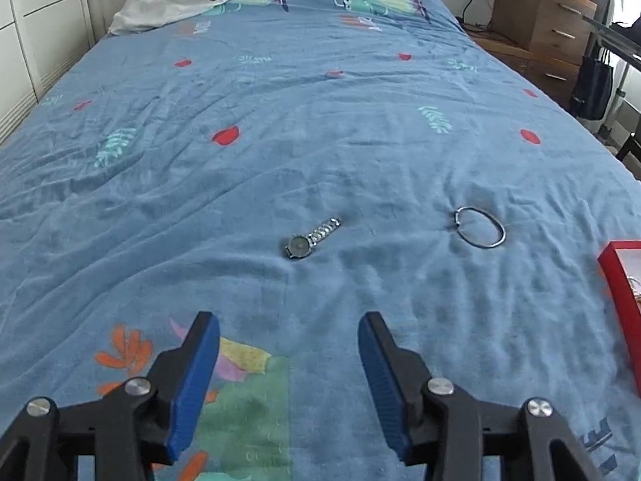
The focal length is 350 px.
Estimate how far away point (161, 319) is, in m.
0.295
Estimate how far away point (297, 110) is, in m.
0.539
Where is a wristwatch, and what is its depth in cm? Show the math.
Location: (309, 237)
Edges: (284, 253), (339, 226)
Apparent size = √((339 − 284)² + (253 − 226)²) = 61 px
Physical size ≈ 6.6 cm
Depth = focal length × physical size ÷ apparent size = 350 × 6.6 ÷ 61 = 37.9 cm
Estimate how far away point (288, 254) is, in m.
0.348
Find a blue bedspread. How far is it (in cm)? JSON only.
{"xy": [238, 162], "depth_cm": 43.9}
